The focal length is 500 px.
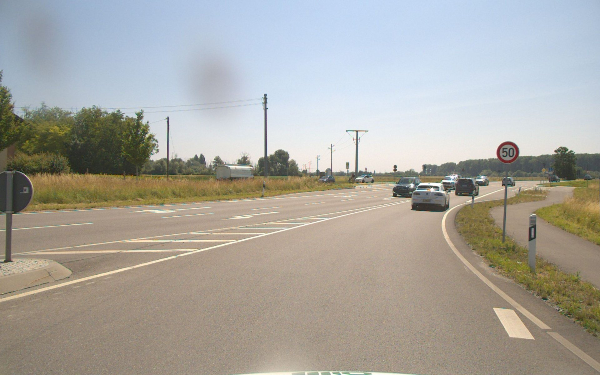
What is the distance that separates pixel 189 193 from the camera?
31.5 metres

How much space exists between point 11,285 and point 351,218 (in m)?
14.7

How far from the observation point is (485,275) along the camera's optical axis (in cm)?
889

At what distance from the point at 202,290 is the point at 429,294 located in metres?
3.22

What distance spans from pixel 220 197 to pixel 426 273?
23.5 m

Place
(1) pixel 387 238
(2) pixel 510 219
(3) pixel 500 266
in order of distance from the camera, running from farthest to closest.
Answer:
(2) pixel 510 219, (1) pixel 387 238, (3) pixel 500 266

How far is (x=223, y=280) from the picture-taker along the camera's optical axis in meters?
7.55

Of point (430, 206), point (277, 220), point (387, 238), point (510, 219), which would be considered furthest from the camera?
point (430, 206)

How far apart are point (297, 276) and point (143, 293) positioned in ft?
8.02

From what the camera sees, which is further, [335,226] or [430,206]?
[430,206]

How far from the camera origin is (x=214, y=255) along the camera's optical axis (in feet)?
32.1

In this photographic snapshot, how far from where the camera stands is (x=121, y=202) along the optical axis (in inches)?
944

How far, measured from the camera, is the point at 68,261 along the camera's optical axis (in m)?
8.56

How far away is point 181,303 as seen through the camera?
614 centimetres

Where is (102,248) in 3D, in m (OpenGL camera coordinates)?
(-4.01, -1.22, -10.02)

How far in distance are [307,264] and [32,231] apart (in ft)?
24.4

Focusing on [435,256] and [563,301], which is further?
[435,256]

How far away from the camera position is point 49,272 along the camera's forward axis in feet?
23.2

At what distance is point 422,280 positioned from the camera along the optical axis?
27.4 ft

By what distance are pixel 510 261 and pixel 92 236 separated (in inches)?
365

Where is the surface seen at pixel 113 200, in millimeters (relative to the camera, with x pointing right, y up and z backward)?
(-9508, -781, -25133)

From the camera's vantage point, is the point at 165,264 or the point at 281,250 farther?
the point at 281,250

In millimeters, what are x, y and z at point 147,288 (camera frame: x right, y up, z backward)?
(-2145, -1348, -6856)
